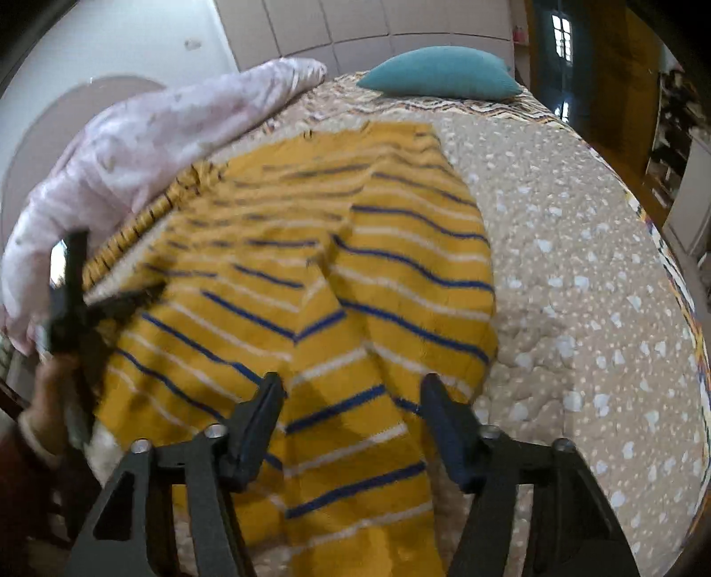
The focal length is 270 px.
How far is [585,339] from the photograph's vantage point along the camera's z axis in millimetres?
129

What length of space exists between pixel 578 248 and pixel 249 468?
10.37 inches

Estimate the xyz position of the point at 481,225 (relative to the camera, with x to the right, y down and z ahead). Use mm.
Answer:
(109, -68, 206)

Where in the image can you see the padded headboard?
(355,22)

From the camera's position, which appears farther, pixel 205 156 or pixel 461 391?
pixel 205 156

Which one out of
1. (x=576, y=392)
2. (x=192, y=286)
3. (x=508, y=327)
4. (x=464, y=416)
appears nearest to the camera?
(x=464, y=416)

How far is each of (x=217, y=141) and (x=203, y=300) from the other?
0.614 m

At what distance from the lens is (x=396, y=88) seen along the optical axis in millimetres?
537

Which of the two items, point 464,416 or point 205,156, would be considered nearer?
point 464,416

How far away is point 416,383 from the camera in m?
0.144

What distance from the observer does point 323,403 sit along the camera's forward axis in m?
0.134

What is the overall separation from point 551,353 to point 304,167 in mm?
338

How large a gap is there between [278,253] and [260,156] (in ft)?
0.941

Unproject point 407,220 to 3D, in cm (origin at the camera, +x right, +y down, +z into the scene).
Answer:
(4.5, -6.8, 21.0)

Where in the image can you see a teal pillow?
(439, 73)

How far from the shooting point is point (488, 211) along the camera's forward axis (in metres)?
0.217

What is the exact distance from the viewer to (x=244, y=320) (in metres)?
0.198

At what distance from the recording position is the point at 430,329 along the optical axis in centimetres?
16.0

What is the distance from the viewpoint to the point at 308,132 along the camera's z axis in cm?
43.9
